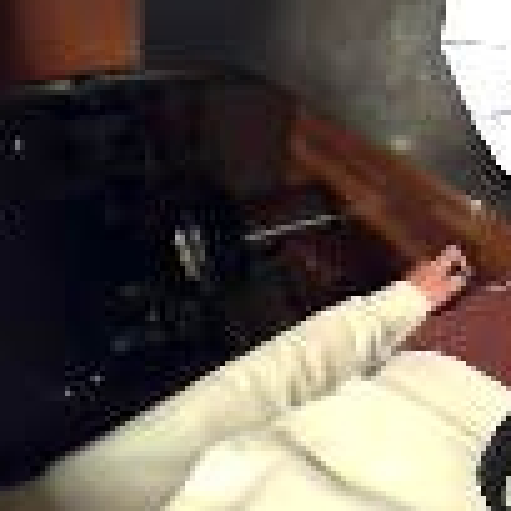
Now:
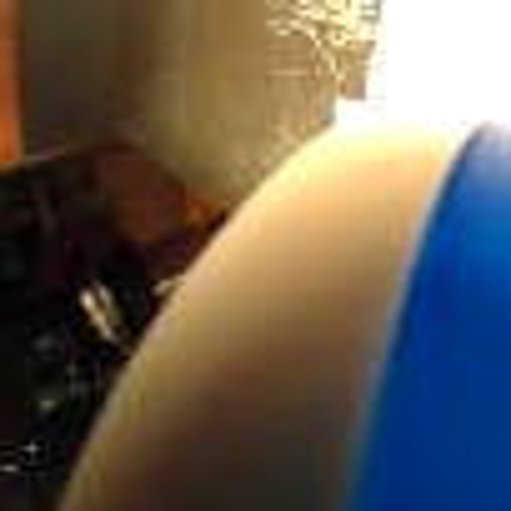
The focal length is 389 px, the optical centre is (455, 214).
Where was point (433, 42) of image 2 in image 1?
out of view
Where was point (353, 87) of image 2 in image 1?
out of view
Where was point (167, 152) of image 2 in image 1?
[281, 67]
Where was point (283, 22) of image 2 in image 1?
out of view
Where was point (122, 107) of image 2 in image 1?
[242, 35]
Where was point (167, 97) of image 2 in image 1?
[288, 15]
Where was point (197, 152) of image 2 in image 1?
[311, 61]
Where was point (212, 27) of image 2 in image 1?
out of view
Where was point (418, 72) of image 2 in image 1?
out of view
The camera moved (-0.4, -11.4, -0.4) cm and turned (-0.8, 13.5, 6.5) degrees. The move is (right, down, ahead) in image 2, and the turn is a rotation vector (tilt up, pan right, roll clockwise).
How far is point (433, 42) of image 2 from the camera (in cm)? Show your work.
In image 1: out of view, so can't triangulate
Depth: about 26.1 cm
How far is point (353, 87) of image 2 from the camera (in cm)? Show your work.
In image 1: out of view, so can't triangulate
Depth: about 31.1 cm
